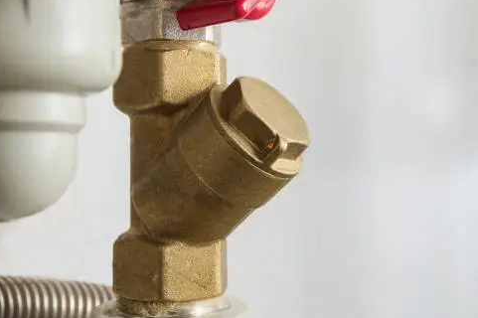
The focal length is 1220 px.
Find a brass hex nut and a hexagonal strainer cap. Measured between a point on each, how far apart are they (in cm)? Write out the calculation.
Brass hex nut: pixel (168, 269), depth ~ 30.2 cm
Hexagonal strainer cap: pixel (265, 122), depth ~ 29.1 cm
Offset in the image plane ~ 4.4 cm
Depth offset = 30.2 - 29.1 = 1.1 cm
Total distance = sqrt(offset in the image plane**2 + depth offset**2) = sqrt(4.4**2 + 1.1**2) = 4.5 cm
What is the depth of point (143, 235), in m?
0.309
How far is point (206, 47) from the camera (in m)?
0.309
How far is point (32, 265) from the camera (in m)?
0.378
